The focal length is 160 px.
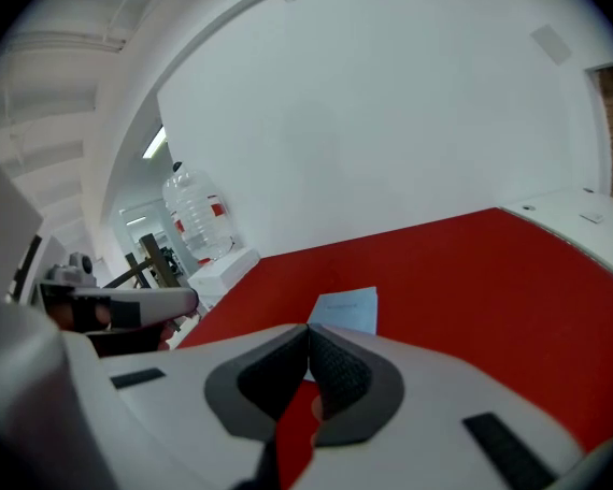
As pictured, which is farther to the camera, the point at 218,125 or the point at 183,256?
the point at 183,256

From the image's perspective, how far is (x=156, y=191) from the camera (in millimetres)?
3555

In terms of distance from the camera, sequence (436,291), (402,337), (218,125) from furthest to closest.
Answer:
(218,125) → (436,291) → (402,337)

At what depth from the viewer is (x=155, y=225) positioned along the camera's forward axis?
143.50 inches

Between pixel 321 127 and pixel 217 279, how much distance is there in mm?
761

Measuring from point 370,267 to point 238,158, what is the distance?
751 mm

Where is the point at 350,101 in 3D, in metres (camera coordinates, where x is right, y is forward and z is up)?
(0.167, 0.486, 0.545)

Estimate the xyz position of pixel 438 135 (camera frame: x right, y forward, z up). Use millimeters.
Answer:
(498, 442, 411)

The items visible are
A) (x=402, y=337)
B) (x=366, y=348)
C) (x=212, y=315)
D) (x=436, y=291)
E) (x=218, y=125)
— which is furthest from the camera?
(x=218, y=125)

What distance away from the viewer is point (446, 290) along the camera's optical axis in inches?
11.11

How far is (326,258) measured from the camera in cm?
63.3

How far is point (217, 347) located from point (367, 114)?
0.74 m

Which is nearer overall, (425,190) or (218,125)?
(425,190)

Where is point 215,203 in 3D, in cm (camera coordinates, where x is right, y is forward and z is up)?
(-43.8, 70.9, 20.1)

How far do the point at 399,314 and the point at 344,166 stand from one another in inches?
21.61

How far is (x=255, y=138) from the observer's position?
63.6 centimetres

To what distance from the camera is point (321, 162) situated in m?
0.61

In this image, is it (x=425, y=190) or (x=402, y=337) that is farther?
(x=425, y=190)

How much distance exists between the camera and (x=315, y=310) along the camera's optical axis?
0.38 metres

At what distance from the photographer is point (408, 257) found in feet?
1.47

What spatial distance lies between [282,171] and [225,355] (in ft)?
2.36

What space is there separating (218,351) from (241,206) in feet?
2.74

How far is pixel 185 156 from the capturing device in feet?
2.52
